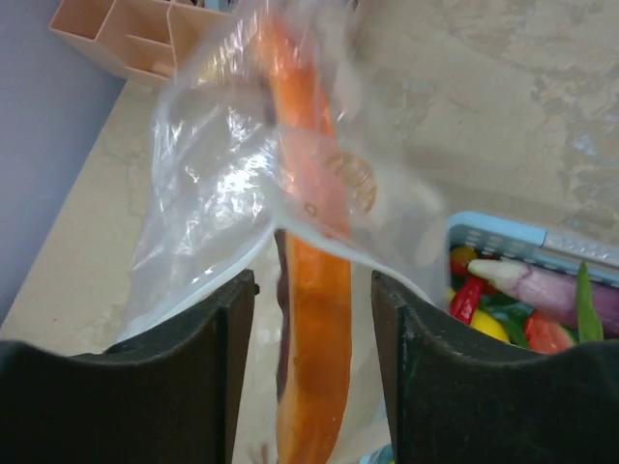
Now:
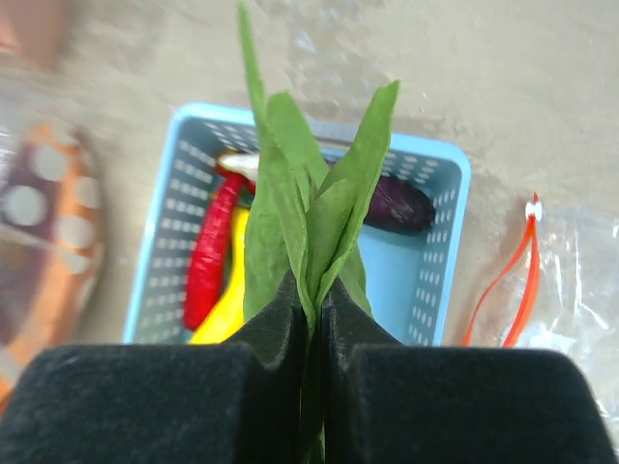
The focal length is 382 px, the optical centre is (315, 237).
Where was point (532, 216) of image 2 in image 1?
out of view
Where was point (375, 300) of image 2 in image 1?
out of view
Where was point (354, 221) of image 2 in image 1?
moved
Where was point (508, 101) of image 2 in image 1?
out of view
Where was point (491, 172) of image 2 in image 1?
out of view
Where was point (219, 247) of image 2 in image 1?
hidden
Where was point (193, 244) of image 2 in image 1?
hidden
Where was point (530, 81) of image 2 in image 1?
out of view
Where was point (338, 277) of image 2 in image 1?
moved
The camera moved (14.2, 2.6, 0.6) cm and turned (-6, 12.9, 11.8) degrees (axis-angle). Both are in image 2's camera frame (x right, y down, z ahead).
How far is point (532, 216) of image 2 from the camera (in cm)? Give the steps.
Same point in image 1: out of view, so can't triangulate
Depth ≈ 30.4 cm
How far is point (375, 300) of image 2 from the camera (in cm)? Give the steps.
Same point in image 1: out of view, so can't triangulate
Depth ≈ 32.7 cm
